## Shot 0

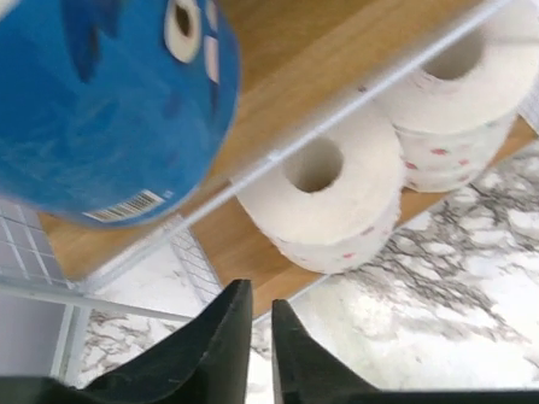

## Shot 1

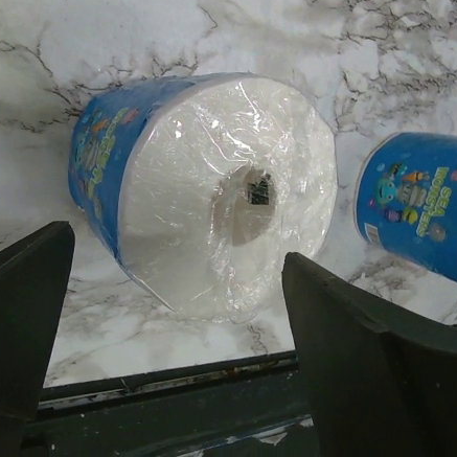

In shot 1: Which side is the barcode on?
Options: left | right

right

